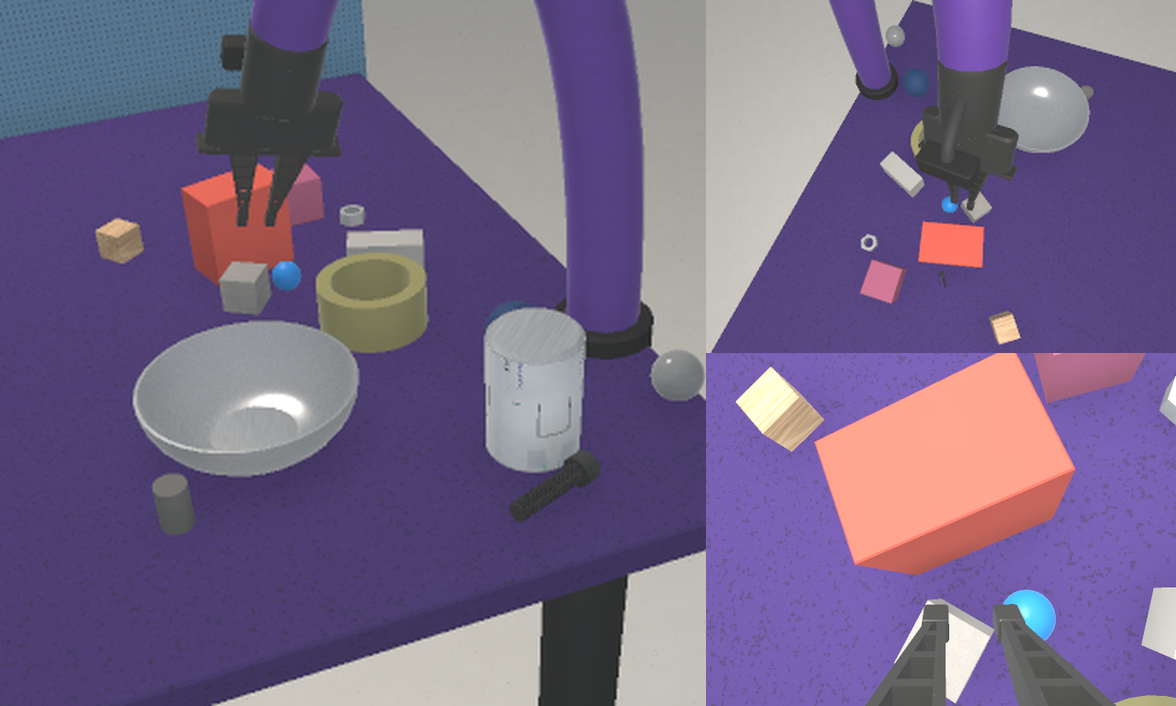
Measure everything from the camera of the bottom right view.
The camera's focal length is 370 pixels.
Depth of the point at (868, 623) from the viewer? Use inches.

Its depth is about 9.2 in.

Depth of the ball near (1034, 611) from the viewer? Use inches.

Its depth is about 7.4 in.

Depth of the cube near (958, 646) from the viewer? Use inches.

Its depth is about 7.3 in.

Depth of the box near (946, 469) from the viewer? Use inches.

Its depth is about 5.6 in.

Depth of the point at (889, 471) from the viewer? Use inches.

Its depth is about 5.7 in.

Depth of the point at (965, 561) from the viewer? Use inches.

Its depth is about 9.0 in.

